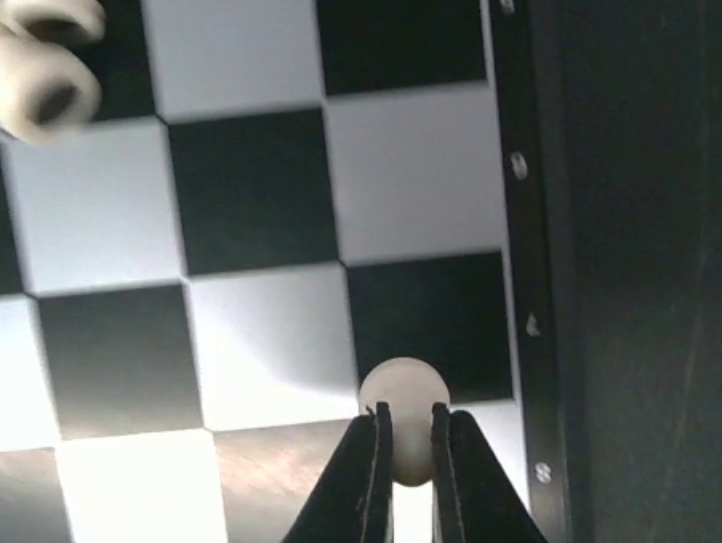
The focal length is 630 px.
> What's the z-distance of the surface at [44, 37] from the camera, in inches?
It's about 4.4 in away.
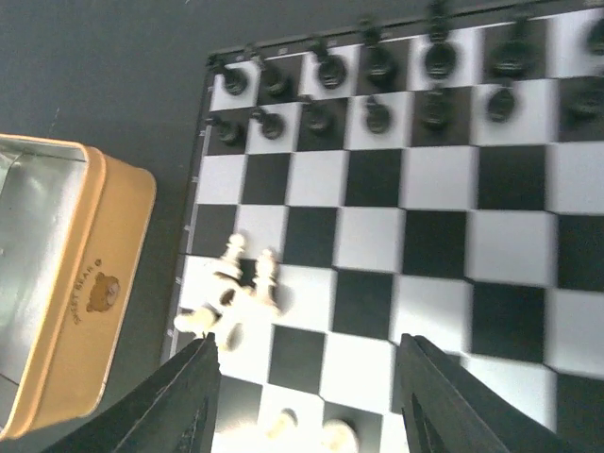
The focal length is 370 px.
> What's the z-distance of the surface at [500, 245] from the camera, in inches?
It's about 6.4 in away.
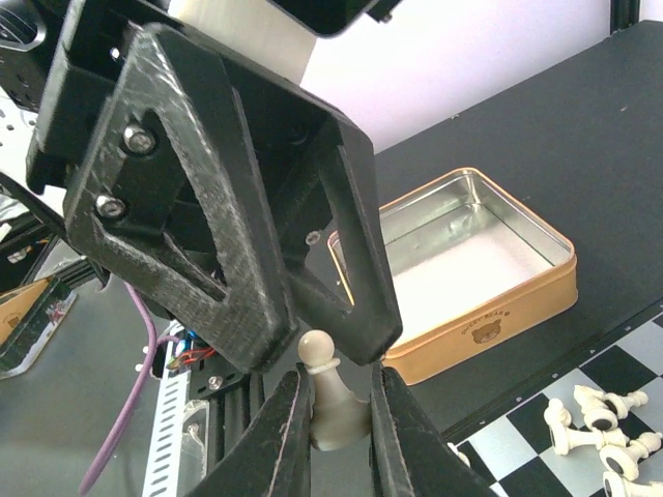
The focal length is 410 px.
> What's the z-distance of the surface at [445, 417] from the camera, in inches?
It's about 12.5 in away.
